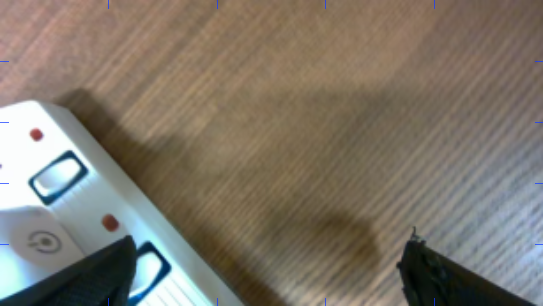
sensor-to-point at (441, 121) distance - 0.11 m
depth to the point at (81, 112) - 0.15 m
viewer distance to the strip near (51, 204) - 0.11 m
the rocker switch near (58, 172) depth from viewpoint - 0.11 m
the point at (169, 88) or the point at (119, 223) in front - The point at (119, 223)
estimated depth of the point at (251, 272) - 0.12 m
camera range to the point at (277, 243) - 0.12 m
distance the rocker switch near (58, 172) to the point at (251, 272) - 0.09 m
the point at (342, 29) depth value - 0.13 m
